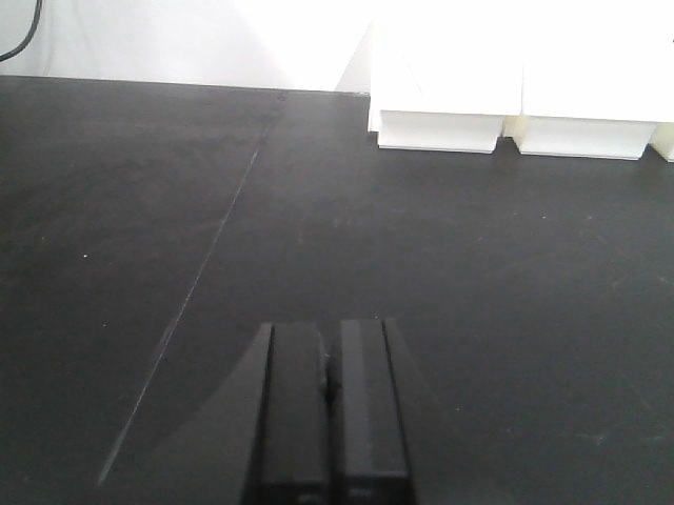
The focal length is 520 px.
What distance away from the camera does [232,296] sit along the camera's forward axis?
1.204 feet

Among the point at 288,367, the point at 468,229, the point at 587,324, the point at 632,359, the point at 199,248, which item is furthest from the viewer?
the point at 468,229

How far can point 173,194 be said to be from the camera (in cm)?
48.9

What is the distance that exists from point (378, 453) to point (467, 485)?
13 millimetres

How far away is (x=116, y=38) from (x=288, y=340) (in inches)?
30.53

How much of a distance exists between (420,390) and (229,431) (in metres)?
0.032

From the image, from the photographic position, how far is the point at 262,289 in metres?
0.373

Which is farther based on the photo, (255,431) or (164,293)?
(164,293)

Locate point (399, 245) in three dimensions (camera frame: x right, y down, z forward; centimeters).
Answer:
(6.0, 1.4, 42.5)

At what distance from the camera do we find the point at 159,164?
54.3 centimetres

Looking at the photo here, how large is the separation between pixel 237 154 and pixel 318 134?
107 millimetres

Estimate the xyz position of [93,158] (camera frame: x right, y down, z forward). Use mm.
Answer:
(-245, -74, 552)

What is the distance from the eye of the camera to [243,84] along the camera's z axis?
2.556ft

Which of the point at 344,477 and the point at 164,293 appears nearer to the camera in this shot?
the point at 344,477

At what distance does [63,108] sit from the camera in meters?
0.675

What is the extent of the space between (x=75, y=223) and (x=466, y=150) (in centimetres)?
40.2

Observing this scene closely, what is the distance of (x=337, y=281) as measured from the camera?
384mm

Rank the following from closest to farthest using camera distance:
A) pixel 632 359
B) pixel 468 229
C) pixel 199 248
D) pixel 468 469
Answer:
1. pixel 468 469
2. pixel 632 359
3. pixel 199 248
4. pixel 468 229

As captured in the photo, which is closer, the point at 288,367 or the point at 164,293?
the point at 288,367

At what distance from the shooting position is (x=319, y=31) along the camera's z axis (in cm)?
73.1

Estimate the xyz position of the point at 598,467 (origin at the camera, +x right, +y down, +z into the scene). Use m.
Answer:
(0.137, 0.120, 0.264)

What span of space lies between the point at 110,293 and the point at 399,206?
254 mm

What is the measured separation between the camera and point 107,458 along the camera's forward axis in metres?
0.261
